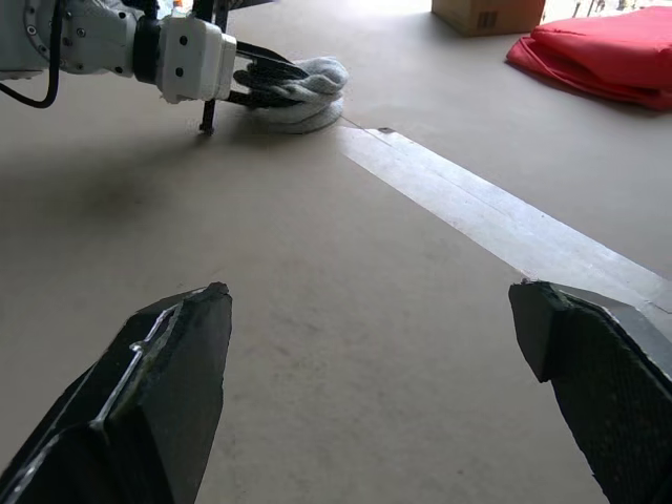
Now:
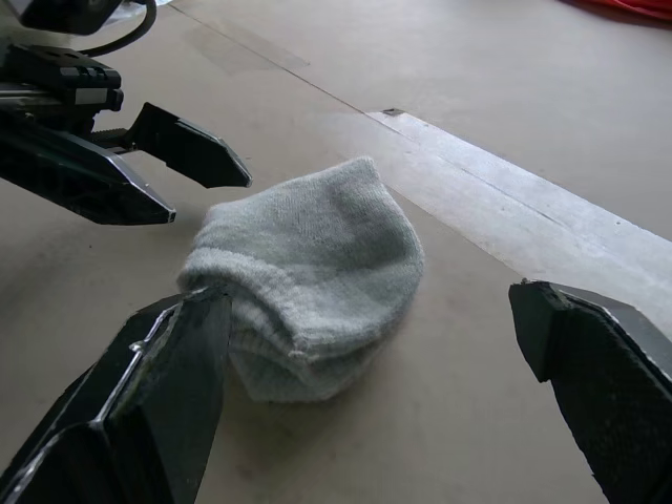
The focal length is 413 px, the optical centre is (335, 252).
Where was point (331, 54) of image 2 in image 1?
hidden
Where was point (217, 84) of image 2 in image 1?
hidden
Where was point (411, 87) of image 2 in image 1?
[399, 114]
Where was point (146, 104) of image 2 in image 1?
moved
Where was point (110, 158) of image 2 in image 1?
moved
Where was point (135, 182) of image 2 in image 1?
moved
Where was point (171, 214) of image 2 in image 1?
moved
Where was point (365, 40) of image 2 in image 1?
[362, 75]
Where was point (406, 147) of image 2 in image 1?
[396, 156]
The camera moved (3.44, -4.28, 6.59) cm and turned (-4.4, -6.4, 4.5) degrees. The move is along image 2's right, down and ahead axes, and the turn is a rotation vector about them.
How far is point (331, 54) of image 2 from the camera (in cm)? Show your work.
Match in image 1: hidden, so can't triangulate
Depth by eye ≈ 34.5 cm
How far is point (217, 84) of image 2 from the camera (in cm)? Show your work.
Match in image 1: hidden, so can't triangulate
Depth by eye ≈ 35.4 cm
